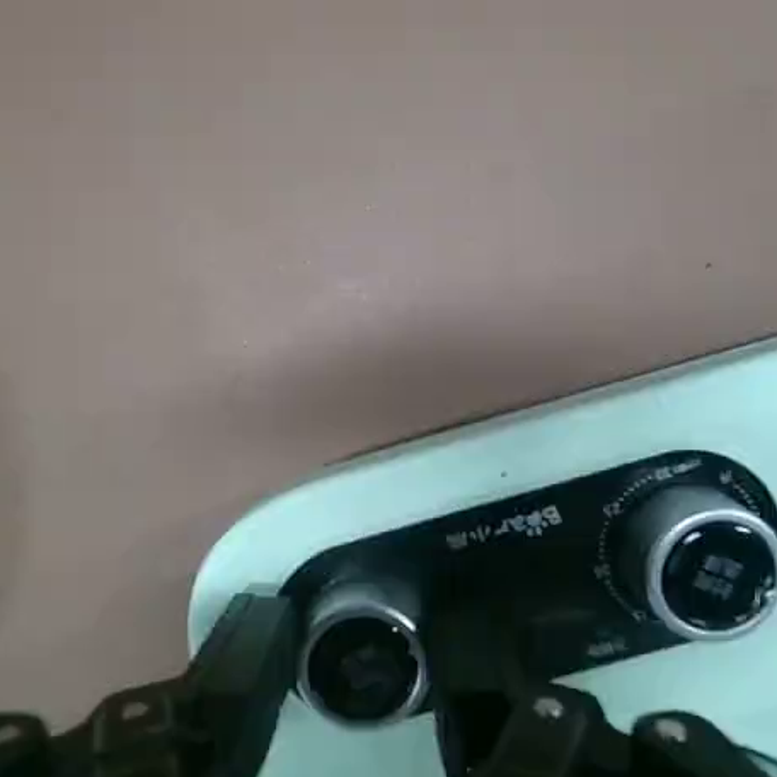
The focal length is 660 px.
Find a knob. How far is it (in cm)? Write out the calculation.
Position in the image: (702, 561)
Edges: (652, 610), (751, 512)
Size in pixels = sqrt((751 - 652)^2 + (610 - 512)^2) = 139 px
Actual size: about 3.1 cm
Distance = focal length * actual size / size in pixels = 660 * 3.1 / 139 = 14.7 cm
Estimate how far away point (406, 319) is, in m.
0.217
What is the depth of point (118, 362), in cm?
22.0
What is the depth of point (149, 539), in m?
0.227
